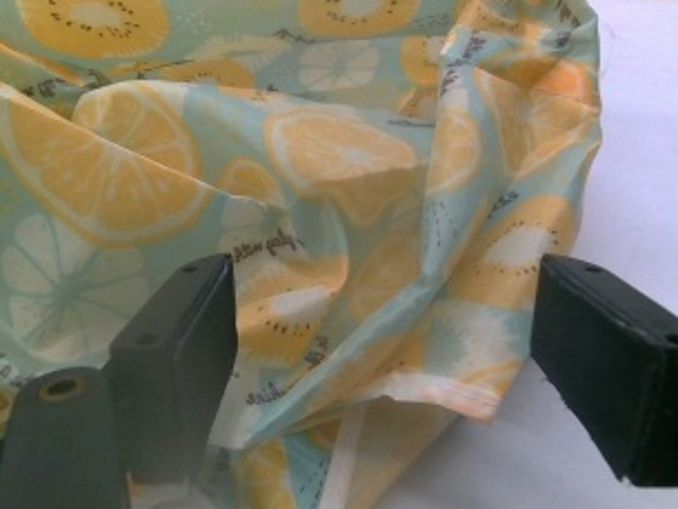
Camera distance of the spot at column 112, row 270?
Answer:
approximately 13.6 cm
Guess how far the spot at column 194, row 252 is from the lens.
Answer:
approximately 13.6 cm
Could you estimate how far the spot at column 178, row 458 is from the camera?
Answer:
approximately 7.0 cm
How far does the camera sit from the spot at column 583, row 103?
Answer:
approximately 16.7 cm
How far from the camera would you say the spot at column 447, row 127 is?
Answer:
approximately 15.2 cm
